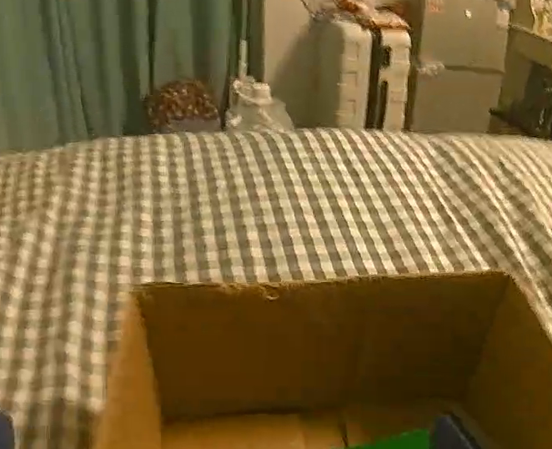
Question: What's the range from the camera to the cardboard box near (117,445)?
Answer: 7.8 inches

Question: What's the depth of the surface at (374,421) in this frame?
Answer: 12.3 inches

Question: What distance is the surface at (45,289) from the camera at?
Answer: 15.0 inches

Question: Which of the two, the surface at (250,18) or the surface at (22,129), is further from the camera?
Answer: The surface at (250,18)

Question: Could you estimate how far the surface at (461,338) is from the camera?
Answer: 11.7 inches

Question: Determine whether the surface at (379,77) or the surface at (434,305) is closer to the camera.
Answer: The surface at (434,305)

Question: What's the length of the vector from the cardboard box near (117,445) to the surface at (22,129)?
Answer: 67.8 inches

